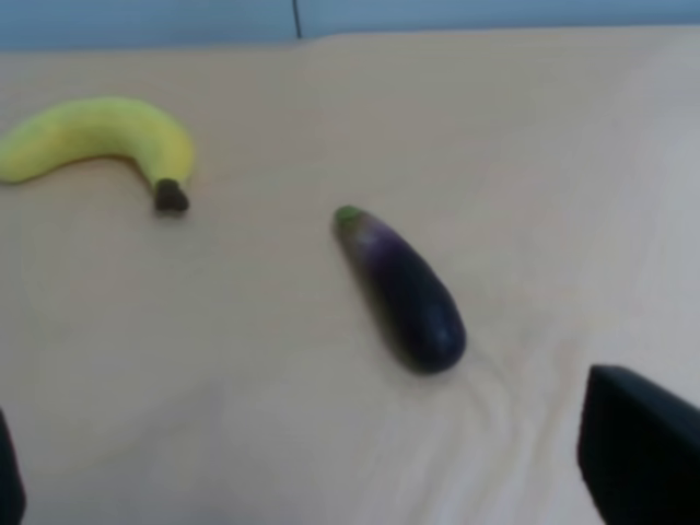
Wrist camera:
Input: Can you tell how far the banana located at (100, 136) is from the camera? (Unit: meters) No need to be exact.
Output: 0.58 meters
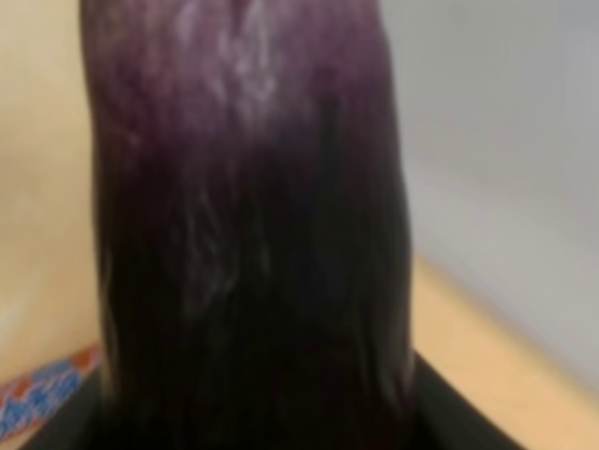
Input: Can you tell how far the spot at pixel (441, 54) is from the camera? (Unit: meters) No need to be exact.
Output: 0.46 meters
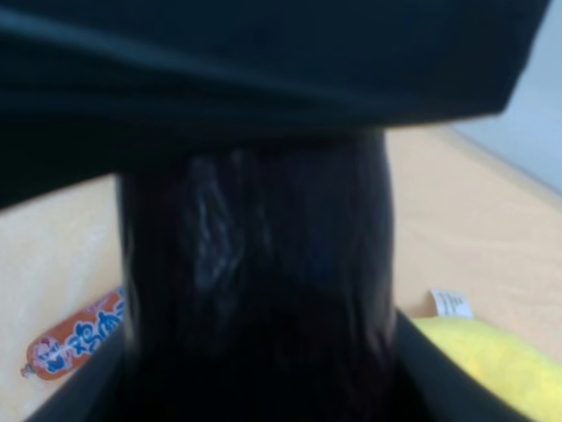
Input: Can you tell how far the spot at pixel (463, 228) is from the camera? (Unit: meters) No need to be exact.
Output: 0.44 meters
